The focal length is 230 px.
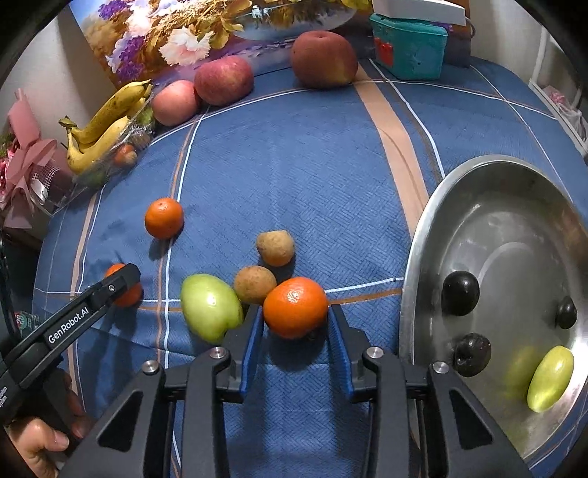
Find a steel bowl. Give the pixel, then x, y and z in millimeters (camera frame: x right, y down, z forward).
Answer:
(415, 257), at (62, 3, 103)

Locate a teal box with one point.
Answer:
[408, 46]

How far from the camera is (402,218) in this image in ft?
0.461

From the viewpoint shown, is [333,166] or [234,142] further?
[234,142]

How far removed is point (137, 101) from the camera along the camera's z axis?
0.720 ft

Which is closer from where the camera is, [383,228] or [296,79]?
[383,228]

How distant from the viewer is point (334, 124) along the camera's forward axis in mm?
180

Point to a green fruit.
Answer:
(550, 378)

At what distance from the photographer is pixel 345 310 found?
0.438 feet

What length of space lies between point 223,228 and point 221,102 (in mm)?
187

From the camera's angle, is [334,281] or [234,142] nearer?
[334,281]

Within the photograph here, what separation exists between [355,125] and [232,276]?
0.543 feet

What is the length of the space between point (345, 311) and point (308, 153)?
0.420 ft

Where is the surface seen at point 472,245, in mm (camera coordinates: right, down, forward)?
(127, -5, 124)

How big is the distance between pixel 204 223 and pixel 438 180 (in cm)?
19.4

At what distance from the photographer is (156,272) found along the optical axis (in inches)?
7.03

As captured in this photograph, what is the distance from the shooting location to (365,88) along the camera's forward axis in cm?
19.3

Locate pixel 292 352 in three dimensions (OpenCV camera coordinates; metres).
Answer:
(-0.001, 0.063, 0.133)

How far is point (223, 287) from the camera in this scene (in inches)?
5.12

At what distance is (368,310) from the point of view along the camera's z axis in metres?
0.130
